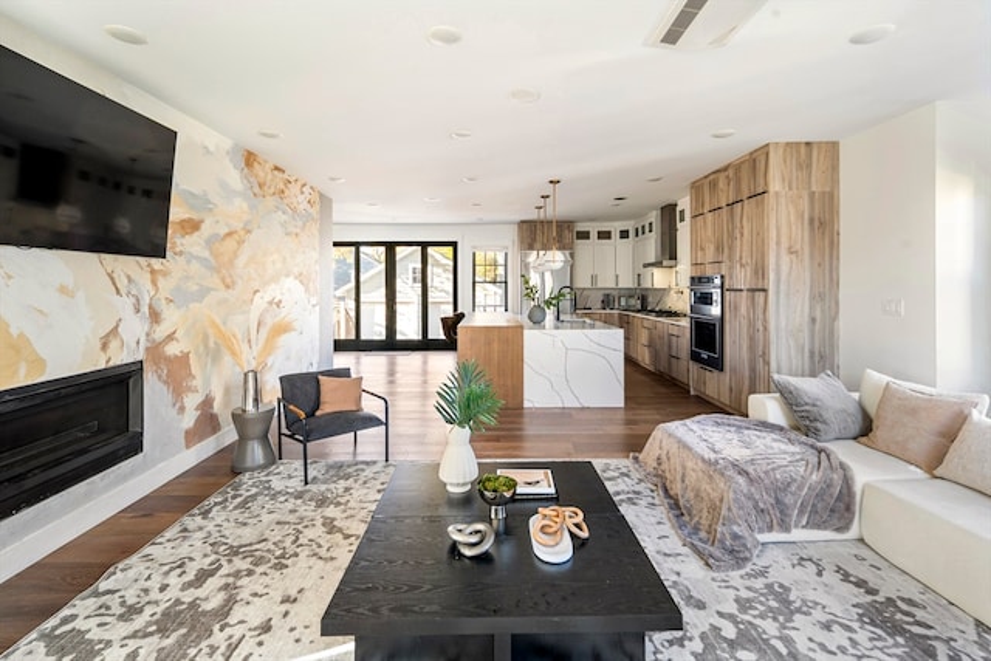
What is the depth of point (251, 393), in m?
3.721
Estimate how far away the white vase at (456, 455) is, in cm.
227.0
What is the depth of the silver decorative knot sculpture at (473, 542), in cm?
180.8
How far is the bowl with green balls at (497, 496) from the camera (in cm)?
202.1
